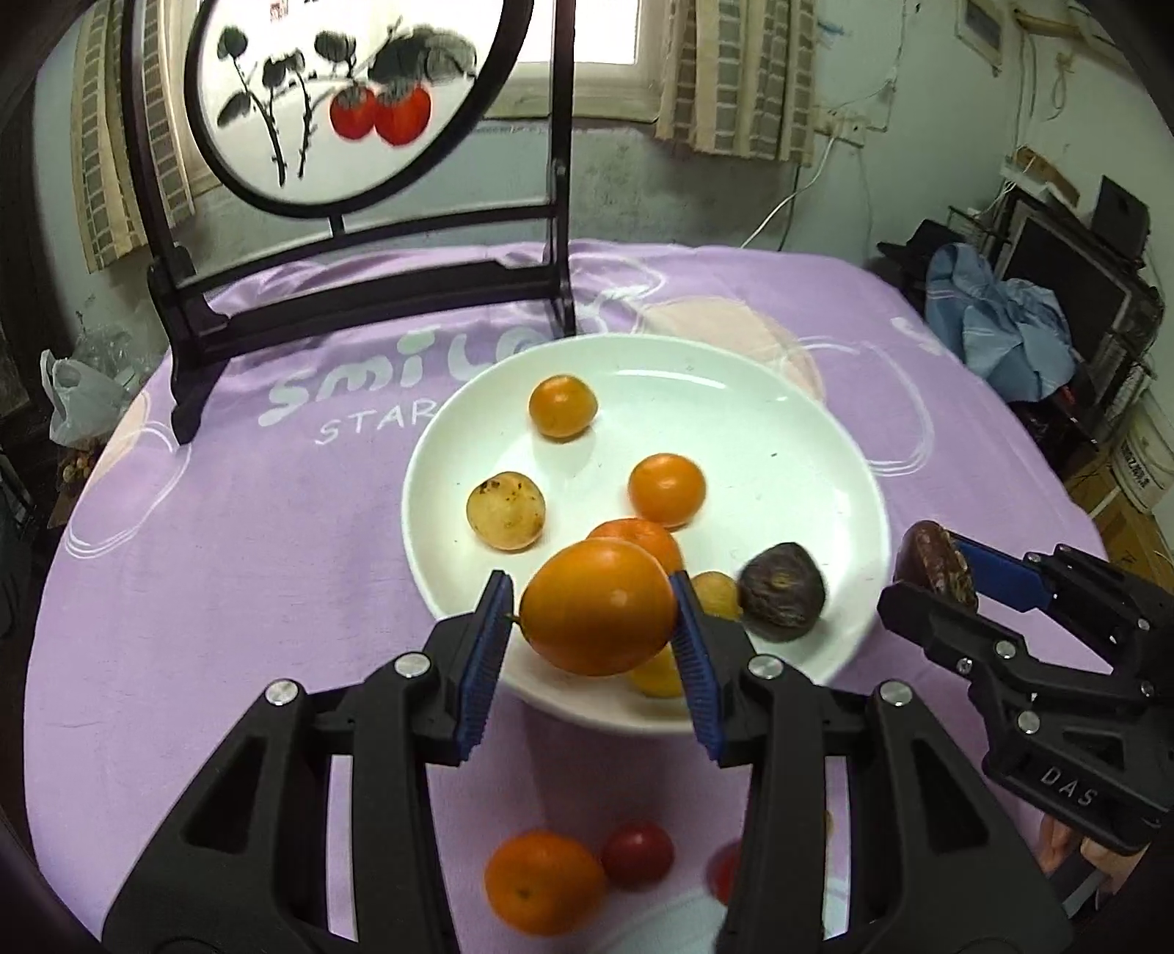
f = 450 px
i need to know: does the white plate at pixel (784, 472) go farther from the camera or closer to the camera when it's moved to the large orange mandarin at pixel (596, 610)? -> closer
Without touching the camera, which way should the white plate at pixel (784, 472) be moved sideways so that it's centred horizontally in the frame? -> left
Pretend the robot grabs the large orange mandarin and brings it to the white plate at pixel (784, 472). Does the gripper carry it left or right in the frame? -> right
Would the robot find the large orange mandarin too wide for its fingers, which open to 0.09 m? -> no
